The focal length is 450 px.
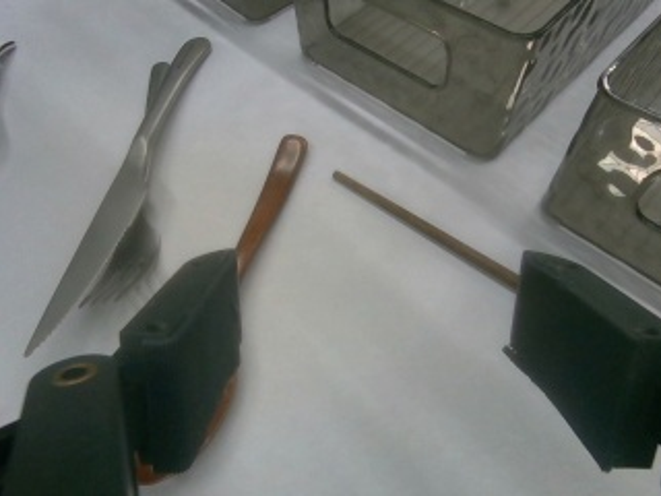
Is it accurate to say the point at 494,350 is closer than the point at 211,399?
No

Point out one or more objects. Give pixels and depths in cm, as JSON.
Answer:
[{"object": "steel knife", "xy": [106, 218], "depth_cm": 22.3}, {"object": "brown wooden spoon", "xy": [267, 207], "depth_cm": 23.1}]

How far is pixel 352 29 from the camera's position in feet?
0.85

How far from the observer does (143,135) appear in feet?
0.85

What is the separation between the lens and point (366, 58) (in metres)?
0.25

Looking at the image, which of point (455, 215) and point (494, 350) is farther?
point (455, 215)

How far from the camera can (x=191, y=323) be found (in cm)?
7.0

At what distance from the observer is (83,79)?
30.5 cm

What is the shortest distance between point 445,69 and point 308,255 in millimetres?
116

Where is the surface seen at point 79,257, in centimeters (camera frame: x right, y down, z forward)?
(-11.6, 0.4, 20.9)

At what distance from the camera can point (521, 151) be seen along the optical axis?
0.807ft

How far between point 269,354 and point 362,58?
0.564ft

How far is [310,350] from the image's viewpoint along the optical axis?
0.654 ft

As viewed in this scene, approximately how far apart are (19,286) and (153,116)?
11.9 cm

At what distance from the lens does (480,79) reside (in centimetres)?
20.5

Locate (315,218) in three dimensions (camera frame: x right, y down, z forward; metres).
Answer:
(-0.008, -0.016, 0.234)

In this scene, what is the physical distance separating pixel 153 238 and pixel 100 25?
0.21m
